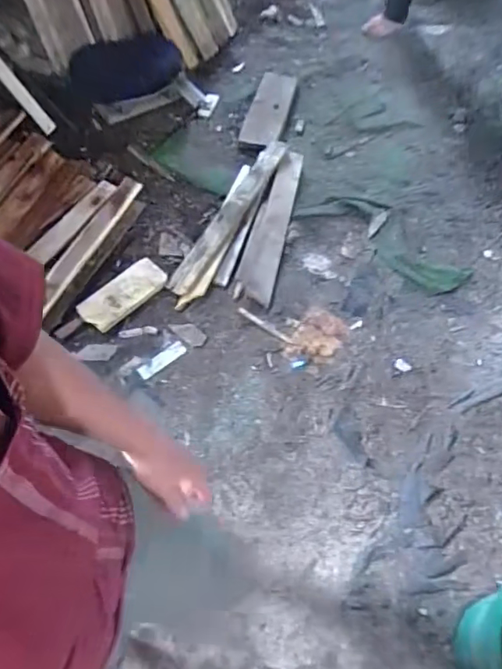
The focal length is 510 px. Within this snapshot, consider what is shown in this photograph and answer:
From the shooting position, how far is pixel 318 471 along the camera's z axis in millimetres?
1402

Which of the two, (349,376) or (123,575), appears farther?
(349,376)

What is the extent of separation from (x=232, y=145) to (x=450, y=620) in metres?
1.765

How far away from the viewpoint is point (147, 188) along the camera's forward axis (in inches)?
74.90

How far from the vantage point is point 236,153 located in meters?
2.005

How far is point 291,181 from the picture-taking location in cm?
191.1

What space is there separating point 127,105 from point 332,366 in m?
1.364

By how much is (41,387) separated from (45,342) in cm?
4.3

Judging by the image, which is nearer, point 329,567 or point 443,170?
point 329,567

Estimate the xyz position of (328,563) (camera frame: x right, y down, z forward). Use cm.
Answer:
(19.5, 57.5, 126.3)

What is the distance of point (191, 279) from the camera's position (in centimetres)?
172.2

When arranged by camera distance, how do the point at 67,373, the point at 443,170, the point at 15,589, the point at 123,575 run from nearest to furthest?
the point at 15,589 → the point at 67,373 → the point at 123,575 → the point at 443,170

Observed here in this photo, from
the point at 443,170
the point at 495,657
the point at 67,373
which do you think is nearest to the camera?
the point at 67,373

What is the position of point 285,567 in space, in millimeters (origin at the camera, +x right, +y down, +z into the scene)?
(87, 584, 1262)

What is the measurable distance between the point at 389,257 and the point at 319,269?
0.796ft

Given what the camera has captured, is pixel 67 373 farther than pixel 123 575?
No

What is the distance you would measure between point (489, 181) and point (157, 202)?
4.100 feet

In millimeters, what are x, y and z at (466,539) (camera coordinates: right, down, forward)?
(548, 521, 1277)

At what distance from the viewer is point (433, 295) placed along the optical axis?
1695 mm

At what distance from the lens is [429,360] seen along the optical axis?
158.3cm

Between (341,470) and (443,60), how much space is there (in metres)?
2.081

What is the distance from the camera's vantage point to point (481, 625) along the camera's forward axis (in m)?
1.093

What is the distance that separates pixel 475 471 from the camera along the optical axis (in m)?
1.363
